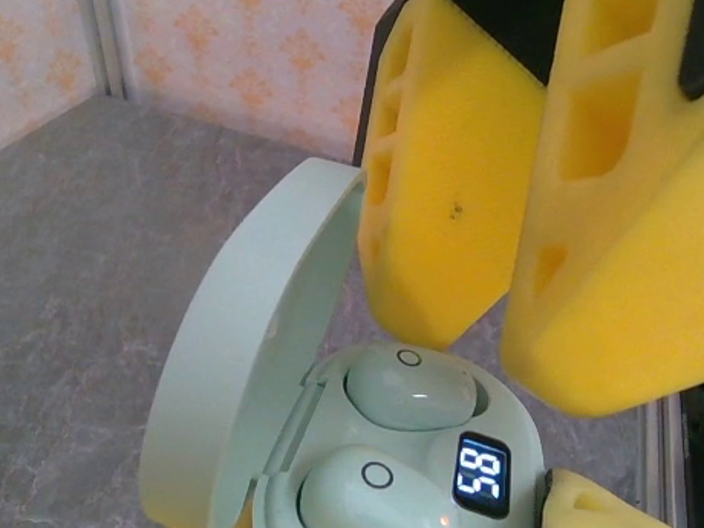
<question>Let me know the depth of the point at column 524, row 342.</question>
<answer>around 6.5 cm</answer>
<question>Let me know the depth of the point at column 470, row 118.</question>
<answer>around 11.0 cm</answer>
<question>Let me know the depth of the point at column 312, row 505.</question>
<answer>around 7.2 cm</answer>
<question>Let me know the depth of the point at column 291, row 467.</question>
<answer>around 8.0 cm</answer>
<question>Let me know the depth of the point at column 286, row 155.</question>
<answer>around 73.3 cm</answer>
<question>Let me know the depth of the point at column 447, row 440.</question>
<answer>around 9.0 cm</answer>
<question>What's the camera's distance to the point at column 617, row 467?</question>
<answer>around 43.4 cm</answer>
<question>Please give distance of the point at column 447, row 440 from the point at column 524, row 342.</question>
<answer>around 3.1 cm</answer>
